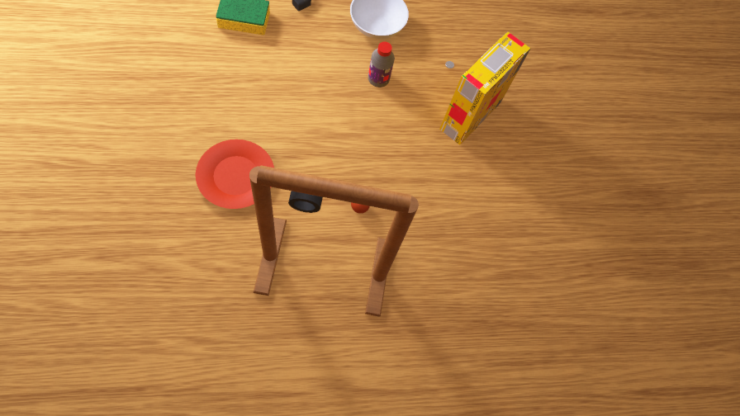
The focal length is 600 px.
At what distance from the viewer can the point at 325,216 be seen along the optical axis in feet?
4.05

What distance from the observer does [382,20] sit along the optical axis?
57.07 inches

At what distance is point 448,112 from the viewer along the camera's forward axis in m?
1.28

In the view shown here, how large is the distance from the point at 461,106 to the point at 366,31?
0.31 metres

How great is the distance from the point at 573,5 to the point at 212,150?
3.253 feet

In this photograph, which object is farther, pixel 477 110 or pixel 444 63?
pixel 444 63

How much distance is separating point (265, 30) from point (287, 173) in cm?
67.7

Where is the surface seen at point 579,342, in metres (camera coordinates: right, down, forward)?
(0.417, 0.268, 1.187)

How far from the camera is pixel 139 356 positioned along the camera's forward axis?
1087 mm

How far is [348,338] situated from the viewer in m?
1.14

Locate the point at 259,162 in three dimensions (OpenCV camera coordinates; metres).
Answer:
(-0.233, -0.097, 1.257)

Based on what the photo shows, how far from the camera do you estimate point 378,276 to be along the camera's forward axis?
114.8 centimetres

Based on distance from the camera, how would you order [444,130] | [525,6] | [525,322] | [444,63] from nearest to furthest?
[525,322] < [444,130] < [444,63] < [525,6]

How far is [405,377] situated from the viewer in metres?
1.12

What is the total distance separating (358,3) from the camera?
1.43m

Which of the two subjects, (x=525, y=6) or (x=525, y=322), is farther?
(x=525, y=6)

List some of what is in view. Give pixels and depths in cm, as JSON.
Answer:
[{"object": "plate", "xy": [230, 172], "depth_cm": 124.6}, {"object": "box", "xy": [483, 87], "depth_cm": 115.9}, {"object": "bottle", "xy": [381, 65], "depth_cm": 130.3}]

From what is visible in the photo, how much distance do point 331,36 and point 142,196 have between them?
57.3cm
